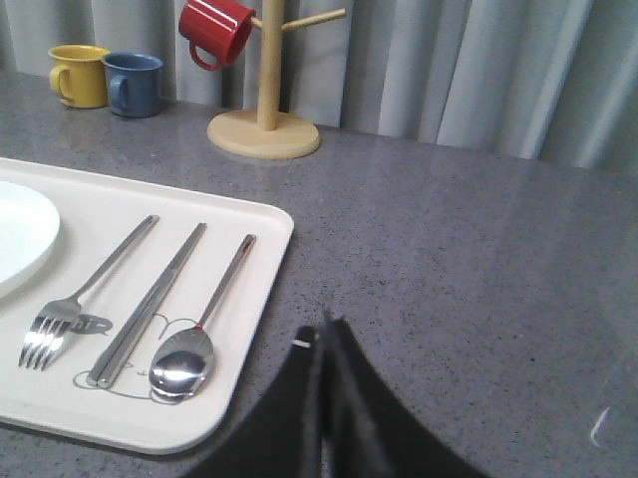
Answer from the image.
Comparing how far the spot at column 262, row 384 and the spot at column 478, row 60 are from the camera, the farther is the spot at column 478, row 60.
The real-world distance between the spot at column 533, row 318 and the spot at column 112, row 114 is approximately 22.4 inches.
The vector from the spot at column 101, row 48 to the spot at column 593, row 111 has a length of 27.2 inches.
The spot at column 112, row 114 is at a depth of 26.1 inches.
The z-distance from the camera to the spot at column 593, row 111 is 26.5 inches.
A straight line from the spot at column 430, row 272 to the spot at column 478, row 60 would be 13.7 inches long.
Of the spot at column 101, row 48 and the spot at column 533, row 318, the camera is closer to the spot at column 533, row 318.
